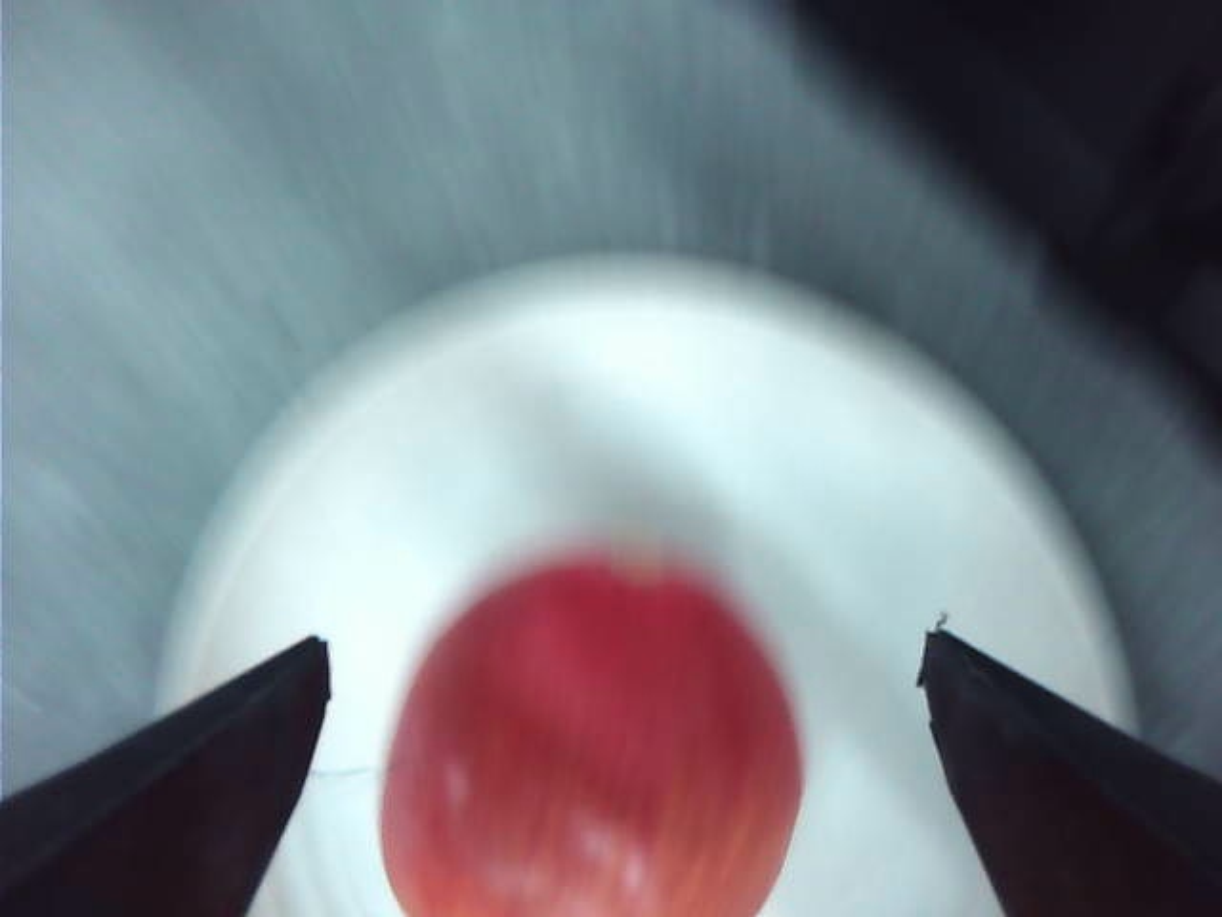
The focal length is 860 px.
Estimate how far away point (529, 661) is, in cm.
16.5
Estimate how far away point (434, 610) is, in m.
0.21
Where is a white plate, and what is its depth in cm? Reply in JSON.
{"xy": [701, 409], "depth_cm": 21.1}
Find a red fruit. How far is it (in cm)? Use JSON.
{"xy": [596, 753], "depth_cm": 15.5}
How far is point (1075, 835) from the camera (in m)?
0.09
